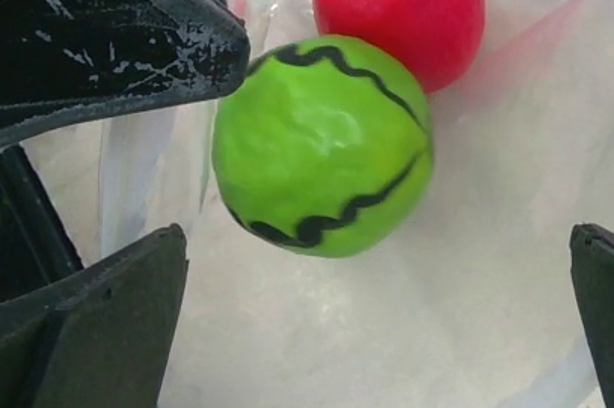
[request] For a 5.3 inches opening, is the green fruit narrow enough?
[reply] Yes.
[request] Guess how far the red apple is from the lens.
[reply] Roughly 9.4 inches.
[request] How far away does the green fruit sit from the point where this was shot?
[reply] Roughly 7.7 inches.
